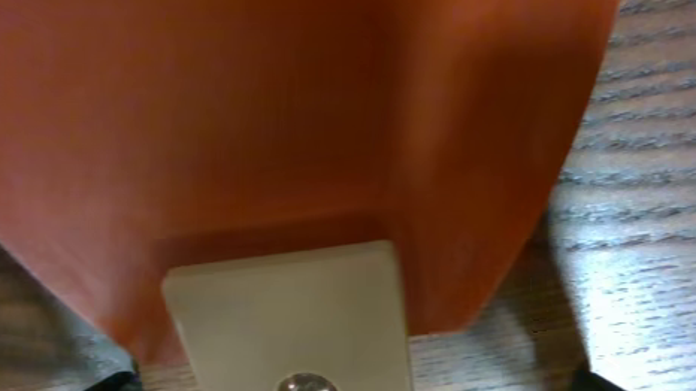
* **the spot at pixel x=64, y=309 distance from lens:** 9 centimetres
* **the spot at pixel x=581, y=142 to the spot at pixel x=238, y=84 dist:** 5 centimetres
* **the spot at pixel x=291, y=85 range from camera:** 6 centimetres
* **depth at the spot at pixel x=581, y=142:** 8 centimetres
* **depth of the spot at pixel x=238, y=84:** 6 centimetres
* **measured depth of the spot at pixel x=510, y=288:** 9 centimetres
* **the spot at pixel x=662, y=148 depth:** 8 centimetres
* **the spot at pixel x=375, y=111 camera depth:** 6 centimetres
